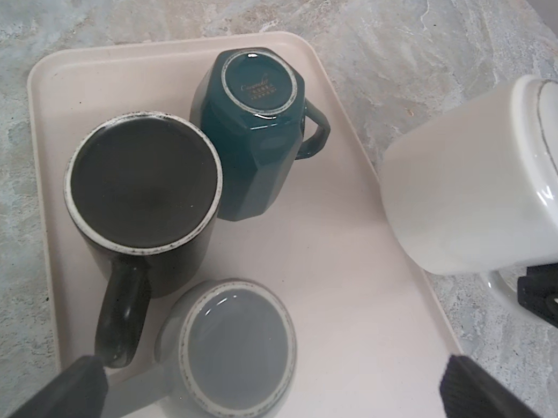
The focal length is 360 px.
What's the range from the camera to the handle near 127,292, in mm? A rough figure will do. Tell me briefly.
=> Approximately 172 millimeters.
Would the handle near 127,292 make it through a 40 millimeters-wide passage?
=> Yes
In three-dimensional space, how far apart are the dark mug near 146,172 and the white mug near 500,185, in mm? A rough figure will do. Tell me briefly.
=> Somewhere around 178 millimeters.
